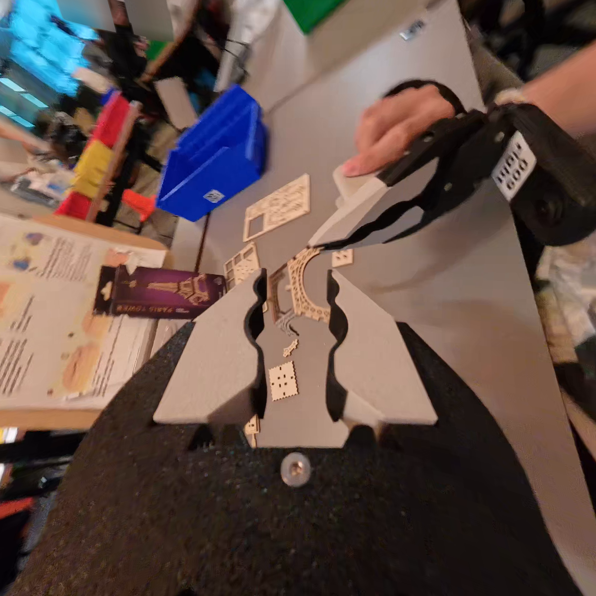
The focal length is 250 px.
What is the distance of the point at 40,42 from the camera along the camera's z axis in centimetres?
443.5

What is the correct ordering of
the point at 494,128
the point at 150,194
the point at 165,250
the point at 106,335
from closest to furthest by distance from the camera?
the point at 494,128, the point at 106,335, the point at 165,250, the point at 150,194

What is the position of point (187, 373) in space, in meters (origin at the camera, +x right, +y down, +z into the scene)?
(-0.033, 0.022, 0.075)

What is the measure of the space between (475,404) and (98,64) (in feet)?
17.42

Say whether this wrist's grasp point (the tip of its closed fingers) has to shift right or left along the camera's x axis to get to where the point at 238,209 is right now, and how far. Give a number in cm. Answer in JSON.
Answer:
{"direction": "left", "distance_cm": 13.9}

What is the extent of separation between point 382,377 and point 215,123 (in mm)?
780

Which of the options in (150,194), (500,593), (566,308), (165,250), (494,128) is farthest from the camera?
(150,194)

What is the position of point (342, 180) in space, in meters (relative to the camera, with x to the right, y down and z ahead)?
(0.035, -0.093, 0.198)

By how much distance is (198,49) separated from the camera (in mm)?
2701

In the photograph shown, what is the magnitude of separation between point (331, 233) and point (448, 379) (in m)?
0.13

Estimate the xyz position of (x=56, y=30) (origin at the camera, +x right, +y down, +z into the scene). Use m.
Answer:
(-4.265, -4.719, 4.408)

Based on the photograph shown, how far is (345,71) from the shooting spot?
20.20 inches

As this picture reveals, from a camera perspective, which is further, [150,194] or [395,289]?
[150,194]

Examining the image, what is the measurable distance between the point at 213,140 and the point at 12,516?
2637 mm

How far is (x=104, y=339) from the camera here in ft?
1.37

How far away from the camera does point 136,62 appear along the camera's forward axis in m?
2.76

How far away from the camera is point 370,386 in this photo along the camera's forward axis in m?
0.07

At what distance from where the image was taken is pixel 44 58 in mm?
4498

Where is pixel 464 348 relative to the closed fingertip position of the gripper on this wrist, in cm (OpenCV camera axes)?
(16.6, 6.5, 9.6)

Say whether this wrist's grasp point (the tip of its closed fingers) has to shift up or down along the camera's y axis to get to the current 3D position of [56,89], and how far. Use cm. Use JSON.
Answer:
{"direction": "up", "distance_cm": 387.5}

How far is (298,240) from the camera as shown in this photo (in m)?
0.44

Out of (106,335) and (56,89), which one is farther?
(56,89)

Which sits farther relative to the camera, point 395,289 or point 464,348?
point 395,289

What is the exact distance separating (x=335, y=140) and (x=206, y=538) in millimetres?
544

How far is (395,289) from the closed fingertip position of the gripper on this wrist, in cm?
19.7

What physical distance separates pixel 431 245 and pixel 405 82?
16.4 cm

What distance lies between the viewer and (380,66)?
0.45 m
